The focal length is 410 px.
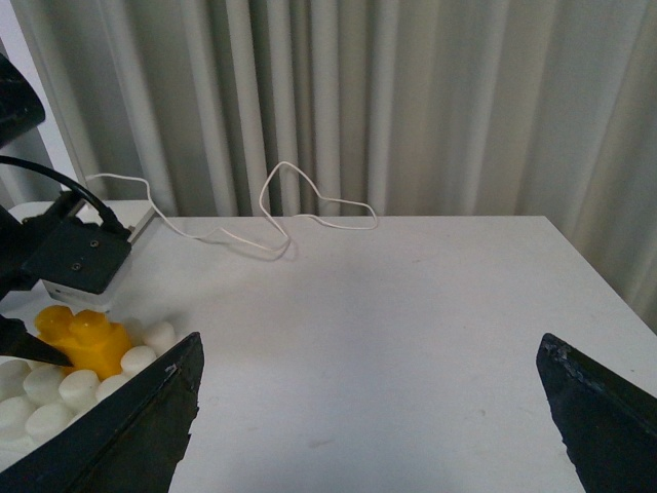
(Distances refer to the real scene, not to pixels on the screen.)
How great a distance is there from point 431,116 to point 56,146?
19.90 inches

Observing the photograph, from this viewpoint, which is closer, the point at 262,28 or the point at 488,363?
the point at 488,363

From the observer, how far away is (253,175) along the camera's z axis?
59.4cm

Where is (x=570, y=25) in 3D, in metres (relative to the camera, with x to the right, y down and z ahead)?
(0.301, -0.282, 0.505)

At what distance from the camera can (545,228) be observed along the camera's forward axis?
1.870 ft

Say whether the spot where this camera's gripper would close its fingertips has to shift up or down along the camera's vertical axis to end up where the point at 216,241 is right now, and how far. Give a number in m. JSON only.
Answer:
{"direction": "up", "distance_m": 0.035}

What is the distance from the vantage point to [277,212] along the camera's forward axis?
0.631 m

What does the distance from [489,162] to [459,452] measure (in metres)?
0.442

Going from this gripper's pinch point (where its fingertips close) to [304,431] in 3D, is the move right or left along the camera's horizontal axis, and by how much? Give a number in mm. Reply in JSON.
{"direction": "left", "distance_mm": 26}

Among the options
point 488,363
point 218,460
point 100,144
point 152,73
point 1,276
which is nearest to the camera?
point 1,276

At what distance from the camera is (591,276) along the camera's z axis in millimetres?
466

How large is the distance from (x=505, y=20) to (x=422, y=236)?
0.282 m

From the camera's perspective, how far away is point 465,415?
0.310m

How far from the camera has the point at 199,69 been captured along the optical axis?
1.728 feet

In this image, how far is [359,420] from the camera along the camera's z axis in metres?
0.308

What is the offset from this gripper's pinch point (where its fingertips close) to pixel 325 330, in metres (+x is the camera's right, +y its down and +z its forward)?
(-0.011, 0.053, 0.294)

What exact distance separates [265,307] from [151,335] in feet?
0.373

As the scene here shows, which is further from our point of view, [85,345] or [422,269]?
[422,269]

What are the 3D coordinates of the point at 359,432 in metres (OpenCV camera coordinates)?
(0.023, 0.134, 0.300)

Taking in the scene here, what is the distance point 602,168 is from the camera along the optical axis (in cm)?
57.2

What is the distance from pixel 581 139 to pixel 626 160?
0.080m

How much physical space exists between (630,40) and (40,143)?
2.643 feet

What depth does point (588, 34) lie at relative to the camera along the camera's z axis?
505 mm

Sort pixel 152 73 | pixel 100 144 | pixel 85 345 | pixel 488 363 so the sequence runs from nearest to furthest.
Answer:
pixel 85 345, pixel 488 363, pixel 152 73, pixel 100 144

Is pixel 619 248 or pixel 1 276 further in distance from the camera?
pixel 619 248

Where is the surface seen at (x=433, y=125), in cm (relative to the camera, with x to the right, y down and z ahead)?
(14.9, -17.8, 57.9)

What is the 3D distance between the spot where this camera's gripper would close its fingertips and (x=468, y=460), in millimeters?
233
